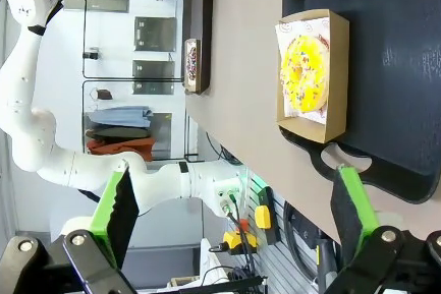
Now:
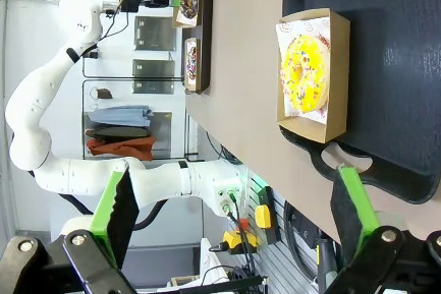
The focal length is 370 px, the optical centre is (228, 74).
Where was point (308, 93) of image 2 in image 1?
[307, 93]
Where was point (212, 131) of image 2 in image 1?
[212, 132]
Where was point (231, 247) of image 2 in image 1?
[231, 248]
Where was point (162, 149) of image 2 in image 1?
[162, 149]
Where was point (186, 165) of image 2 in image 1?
[186, 166]
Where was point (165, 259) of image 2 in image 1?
[165, 260]
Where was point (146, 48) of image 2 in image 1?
[146, 49]
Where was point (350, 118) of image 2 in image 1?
[350, 118]
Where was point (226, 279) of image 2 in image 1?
[226, 279]
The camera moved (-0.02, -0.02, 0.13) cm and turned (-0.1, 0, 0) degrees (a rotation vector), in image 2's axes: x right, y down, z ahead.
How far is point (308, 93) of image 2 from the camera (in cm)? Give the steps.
In image 1: (307, 93)
Lens distortion: small
Without the rotation = (307, 93) rotated by (0.1, 0, 0) degrees = (307, 92)
Parallax in x = 307 − 308 = -1 px, too small to triangulate
Depth by eye ≈ 41.0 cm
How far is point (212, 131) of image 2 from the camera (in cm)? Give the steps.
In image 1: (212, 132)
Lens distortion: small
Without the rotation = (212, 132) rotated by (0.1, 0, 0) degrees = (212, 131)
Parallax in x = 212 − 212 = 0 px, too small to triangulate
Depth by eye ≈ 93.8 cm
